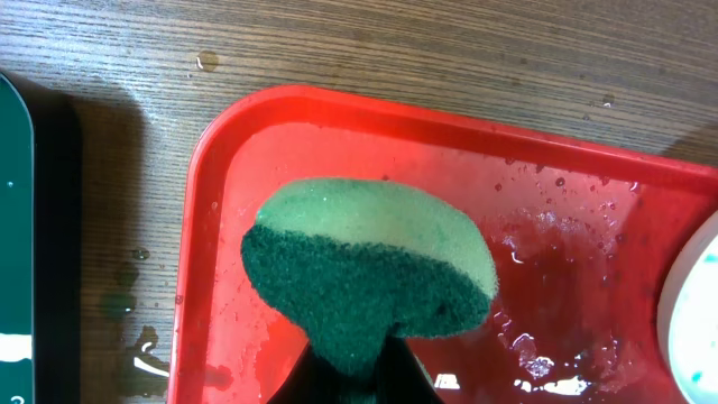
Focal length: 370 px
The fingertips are 0.098 metres off the tabletop.
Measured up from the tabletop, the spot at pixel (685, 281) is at 0.017 metres.
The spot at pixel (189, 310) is 0.015 metres above the tabletop.
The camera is 0.184 metres above the tabletop.
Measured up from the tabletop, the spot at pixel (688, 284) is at 0.017 metres.
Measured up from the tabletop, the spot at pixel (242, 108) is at 0.019 metres.
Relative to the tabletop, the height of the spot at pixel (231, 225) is 0.000 metres.
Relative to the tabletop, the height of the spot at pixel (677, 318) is 0.016 metres.
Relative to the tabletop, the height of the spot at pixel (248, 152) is 0.000 metres.
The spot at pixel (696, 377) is 0.015 metres above the tabletop.
